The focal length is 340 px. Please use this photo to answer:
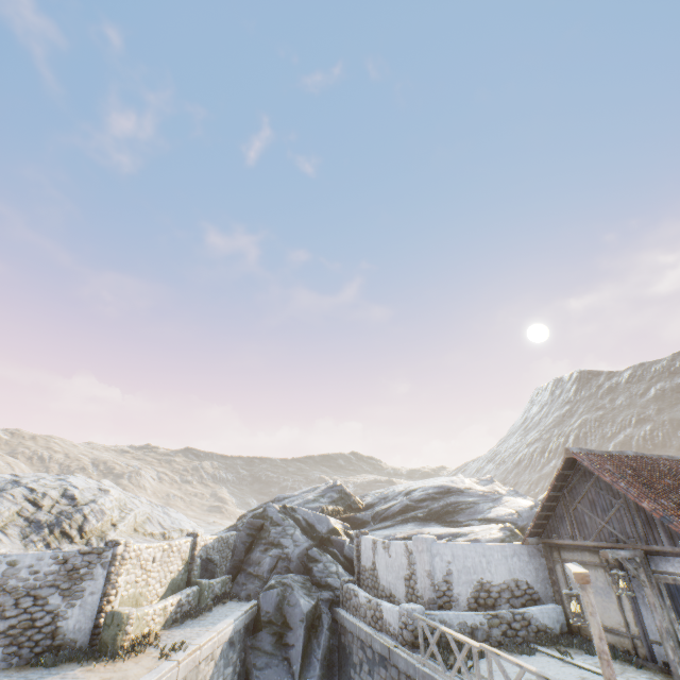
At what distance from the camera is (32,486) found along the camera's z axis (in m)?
20.1

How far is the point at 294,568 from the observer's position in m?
18.1

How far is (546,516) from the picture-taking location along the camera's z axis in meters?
13.0

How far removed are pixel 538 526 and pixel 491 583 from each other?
2.78 m

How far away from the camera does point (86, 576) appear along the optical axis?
11.7 m

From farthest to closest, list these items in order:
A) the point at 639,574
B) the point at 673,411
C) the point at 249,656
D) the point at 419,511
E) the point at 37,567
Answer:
the point at 673,411 → the point at 419,511 → the point at 249,656 → the point at 37,567 → the point at 639,574

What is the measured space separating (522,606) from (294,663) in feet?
32.3

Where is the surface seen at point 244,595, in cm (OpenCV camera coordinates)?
(-508, 1365, 1816)

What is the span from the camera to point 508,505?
83.9ft

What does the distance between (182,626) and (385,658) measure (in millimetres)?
8204

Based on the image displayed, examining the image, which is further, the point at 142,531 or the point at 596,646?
the point at 142,531

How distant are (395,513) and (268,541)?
11037 mm

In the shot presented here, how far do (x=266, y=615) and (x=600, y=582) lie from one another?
13910mm

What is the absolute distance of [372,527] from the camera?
25.5 meters

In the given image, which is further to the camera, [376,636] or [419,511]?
[419,511]

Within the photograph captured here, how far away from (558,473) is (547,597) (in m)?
4.93

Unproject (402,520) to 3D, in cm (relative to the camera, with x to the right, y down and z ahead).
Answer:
(468, 1356, 2559)

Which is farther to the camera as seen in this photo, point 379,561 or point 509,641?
point 379,561

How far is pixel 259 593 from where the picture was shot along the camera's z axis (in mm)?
17266

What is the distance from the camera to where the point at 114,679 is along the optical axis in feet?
30.6

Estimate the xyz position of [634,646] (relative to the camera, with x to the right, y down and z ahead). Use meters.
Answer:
(8.85, 9.21, 10.21)

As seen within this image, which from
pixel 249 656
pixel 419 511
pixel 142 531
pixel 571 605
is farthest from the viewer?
pixel 419 511

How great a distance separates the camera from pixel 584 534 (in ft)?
38.6
